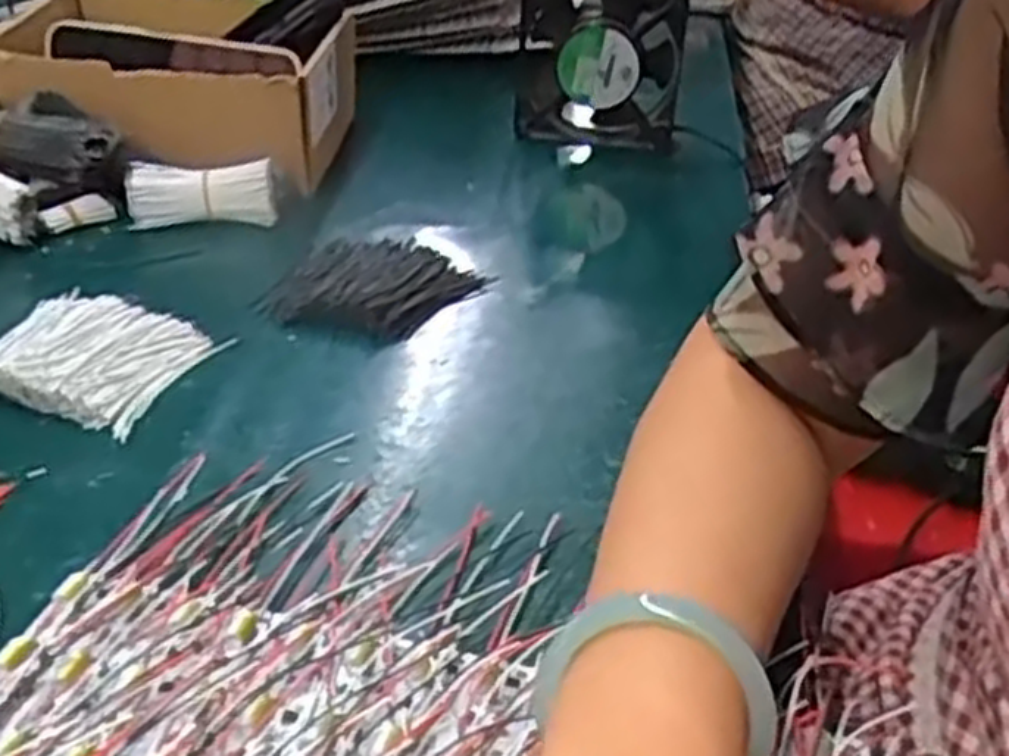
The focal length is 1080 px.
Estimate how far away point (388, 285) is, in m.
0.603
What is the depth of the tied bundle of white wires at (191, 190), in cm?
66.5
